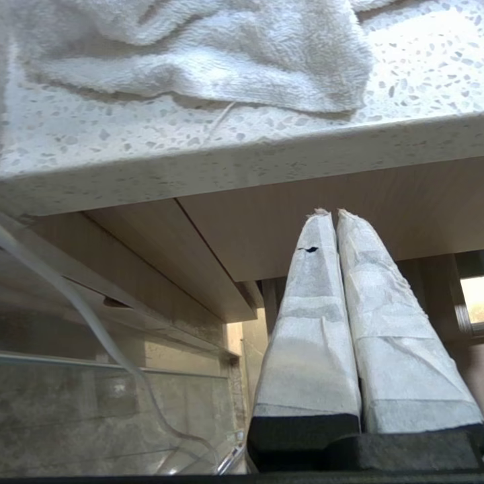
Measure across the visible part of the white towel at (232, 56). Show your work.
Actual span ≈ 12.5 cm
Opposite edges: (22, 56), (371, 56)
Apparent span = 371 - 22 = 349 px
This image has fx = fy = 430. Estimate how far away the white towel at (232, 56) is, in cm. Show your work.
Depth = focal length × actual span / apparent span = 430 × 12.5 / 349 = 15.4 cm
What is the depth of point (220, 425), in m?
0.714
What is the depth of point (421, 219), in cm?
34.3
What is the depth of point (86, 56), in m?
0.152
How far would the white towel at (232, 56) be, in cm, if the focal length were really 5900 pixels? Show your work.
Depth = focal length × actual span / apparent span = 5900 × 12.5 / 349 = 211.3 cm
